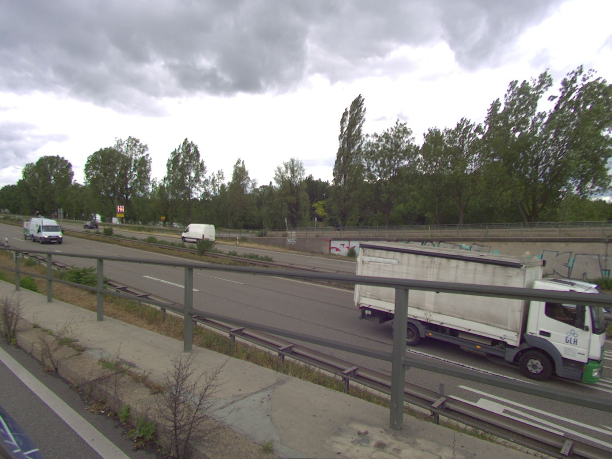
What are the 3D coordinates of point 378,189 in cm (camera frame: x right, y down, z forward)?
(924, -494, 4916)

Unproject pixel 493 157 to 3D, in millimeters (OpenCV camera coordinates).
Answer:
(21707, -8091, 44407)

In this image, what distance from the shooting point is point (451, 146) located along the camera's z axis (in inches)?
1718

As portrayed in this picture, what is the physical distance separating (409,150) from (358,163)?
6.54 m

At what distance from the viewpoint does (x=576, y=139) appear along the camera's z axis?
1484 inches

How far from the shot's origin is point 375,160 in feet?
148

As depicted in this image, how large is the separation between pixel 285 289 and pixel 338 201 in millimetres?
36461

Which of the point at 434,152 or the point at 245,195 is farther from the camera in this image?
the point at 245,195

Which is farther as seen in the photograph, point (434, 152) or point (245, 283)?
point (434, 152)

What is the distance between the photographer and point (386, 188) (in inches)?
1708

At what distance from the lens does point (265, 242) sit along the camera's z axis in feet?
162

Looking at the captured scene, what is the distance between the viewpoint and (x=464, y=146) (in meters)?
40.7

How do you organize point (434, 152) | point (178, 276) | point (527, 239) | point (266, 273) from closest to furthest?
point (178, 276), point (266, 273), point (527, 239), point (434, 152)

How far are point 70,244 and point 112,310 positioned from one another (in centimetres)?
3448

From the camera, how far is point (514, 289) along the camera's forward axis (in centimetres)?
1065

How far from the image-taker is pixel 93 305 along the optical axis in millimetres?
15700

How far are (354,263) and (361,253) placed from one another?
44 centimetres

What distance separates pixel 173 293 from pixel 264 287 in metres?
5.06

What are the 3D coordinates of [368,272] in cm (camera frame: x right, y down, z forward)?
(218, 149, 1341)

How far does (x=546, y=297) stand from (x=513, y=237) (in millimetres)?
29515

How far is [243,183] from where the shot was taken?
238 feet

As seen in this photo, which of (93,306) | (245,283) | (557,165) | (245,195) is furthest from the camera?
(245,195)

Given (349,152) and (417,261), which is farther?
(349,152)
